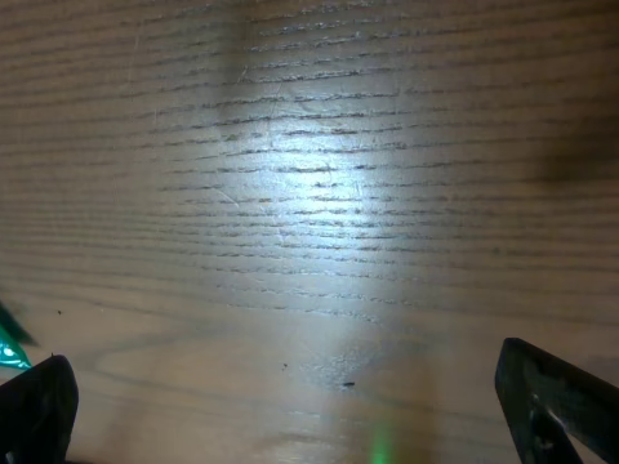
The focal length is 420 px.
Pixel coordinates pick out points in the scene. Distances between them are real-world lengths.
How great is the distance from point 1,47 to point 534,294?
179 mm

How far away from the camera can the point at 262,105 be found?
113 mm

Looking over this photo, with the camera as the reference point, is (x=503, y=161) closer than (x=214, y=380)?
Yes

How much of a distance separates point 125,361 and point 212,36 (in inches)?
6.90

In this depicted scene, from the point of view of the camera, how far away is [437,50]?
0.099m

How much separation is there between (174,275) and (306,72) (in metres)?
0.096

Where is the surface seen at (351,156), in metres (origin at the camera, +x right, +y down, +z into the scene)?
(0.011, -0.021, 0.118)

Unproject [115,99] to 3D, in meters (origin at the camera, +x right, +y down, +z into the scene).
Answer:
(-0.057, -0.039, 0.119)

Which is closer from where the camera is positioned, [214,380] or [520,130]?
[520,130]

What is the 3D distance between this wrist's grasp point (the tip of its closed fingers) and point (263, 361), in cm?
9.8

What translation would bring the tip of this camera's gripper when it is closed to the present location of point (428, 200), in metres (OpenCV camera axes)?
(0.042, -0.044, 0.029)

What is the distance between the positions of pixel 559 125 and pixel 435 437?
0.517ft

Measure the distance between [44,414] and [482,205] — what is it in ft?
0.389

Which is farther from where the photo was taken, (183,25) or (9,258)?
(9,258)

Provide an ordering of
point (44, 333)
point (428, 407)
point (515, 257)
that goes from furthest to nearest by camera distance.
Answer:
point (44, 333), point (428, 407), point (515, 257)

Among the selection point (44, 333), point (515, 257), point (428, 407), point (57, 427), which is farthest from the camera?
point (44, 333)

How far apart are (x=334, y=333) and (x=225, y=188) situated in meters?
0.074

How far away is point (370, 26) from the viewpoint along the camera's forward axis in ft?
0.320

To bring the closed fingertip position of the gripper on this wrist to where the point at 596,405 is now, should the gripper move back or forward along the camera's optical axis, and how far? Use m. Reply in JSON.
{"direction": "back", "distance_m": 0.024}

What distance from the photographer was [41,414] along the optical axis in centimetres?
7.9

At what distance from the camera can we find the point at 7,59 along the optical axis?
11.6 centimetres

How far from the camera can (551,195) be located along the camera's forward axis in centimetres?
11.7

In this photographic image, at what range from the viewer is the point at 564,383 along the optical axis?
0.077 metres

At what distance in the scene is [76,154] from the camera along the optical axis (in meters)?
0.133

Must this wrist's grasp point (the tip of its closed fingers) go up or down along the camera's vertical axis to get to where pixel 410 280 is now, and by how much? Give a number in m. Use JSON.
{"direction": "up", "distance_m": 0.018}

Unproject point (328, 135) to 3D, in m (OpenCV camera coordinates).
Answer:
(0.005, -0.026, 0.116)

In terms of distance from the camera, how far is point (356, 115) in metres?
0.111
